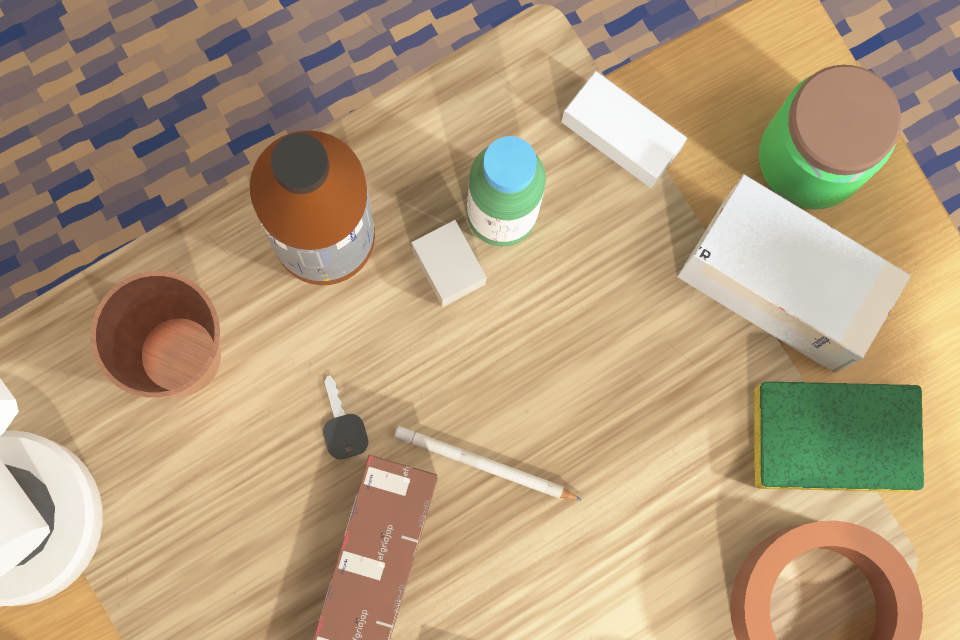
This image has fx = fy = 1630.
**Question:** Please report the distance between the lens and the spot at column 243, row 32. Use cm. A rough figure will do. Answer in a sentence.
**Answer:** The distance between the camera and the spot at column 243, row 32 comes out to 188 centimeters.

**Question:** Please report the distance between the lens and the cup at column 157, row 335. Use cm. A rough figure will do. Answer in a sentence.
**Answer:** The distance between the camera and the cup at column 157, row 335 comes out to 102 centimeters.

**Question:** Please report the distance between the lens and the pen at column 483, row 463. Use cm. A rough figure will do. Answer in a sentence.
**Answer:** The distance between the camera and the pen at column 483, row 463 comes out to 101 centimeters.

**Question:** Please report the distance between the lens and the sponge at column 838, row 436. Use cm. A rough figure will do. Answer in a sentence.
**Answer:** The distance between the camera and the sponge at column 838, row 436 comes out to 100 centimeters.

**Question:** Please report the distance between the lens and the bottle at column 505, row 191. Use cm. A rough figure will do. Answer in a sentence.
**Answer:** The distance between the camera and the bottle at column 505, row 191 comes out to 93 centimeters.

